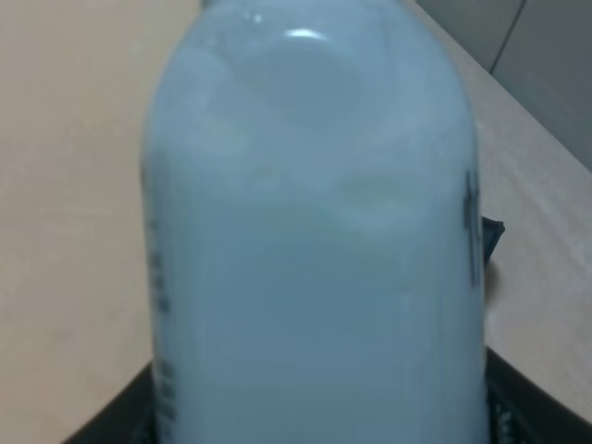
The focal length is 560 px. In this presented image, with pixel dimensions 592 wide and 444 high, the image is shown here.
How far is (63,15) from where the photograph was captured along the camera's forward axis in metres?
0.288

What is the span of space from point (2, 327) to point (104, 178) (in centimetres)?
7.3

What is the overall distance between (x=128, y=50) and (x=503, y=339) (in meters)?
0.218

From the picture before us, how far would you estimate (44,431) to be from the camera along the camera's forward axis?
0.198m

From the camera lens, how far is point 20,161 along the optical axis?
0.247m

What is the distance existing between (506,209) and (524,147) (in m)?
0.037

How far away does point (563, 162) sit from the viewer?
0.262 meters

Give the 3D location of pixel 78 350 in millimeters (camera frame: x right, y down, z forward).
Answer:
(-82, 48, 213)

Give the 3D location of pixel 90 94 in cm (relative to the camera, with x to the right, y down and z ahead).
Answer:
(-9.7, -6.0, 26.6)

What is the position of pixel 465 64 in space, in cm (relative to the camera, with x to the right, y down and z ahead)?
(8.4, -8.0, 28.5)

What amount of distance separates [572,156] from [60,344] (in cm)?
23.5

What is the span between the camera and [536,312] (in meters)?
0.226

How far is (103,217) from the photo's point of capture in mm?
240

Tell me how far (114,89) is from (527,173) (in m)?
0.195

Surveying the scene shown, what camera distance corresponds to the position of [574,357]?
0.220 meters

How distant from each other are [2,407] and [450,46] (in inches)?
10.01

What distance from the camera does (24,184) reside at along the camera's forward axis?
24.2cm

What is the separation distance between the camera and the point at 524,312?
0.739 ft
